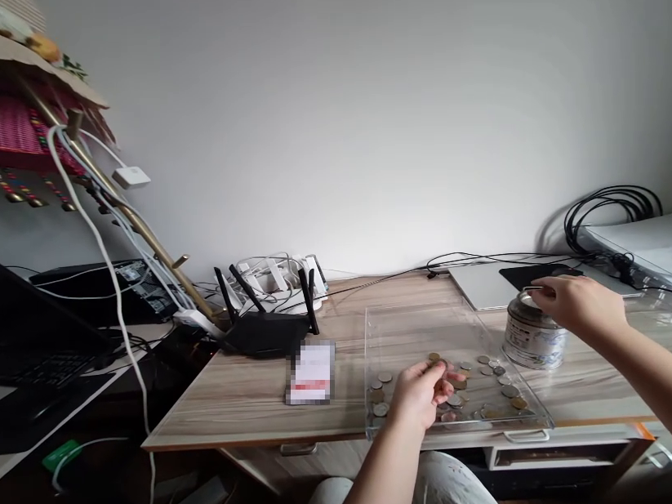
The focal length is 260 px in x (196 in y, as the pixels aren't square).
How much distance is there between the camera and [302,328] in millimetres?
570

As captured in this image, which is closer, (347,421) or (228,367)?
(347,421)

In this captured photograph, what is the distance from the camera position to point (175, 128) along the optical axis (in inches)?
52.39

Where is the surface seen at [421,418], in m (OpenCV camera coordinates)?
(0.106, 0.274, 0.289)

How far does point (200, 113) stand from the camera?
50.70 inches

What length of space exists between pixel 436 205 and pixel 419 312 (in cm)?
67.2

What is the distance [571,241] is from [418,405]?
77.2cm

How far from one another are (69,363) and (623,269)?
1.467 m

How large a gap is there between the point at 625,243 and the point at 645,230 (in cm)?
10.9

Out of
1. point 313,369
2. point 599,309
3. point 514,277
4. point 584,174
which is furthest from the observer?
point 584,174

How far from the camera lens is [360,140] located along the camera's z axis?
3.783ft

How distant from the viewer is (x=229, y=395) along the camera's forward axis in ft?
1.566

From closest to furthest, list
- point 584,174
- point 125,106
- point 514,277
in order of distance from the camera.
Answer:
1. point 514,277
2. point 584,174
3. point 125,106

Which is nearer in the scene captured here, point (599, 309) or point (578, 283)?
point (599, 309)

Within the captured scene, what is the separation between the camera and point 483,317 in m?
0.531

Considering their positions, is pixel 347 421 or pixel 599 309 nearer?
pixel 599 309

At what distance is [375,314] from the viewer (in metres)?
0.625

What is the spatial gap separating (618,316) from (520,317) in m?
0.122

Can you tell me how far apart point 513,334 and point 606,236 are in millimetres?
580

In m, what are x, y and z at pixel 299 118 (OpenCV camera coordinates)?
(-0.150, -0.778, 1.230)

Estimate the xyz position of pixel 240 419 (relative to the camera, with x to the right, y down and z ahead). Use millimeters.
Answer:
(-156, 369, 423)

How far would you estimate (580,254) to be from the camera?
67.2 cm

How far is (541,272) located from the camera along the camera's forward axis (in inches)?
24.92
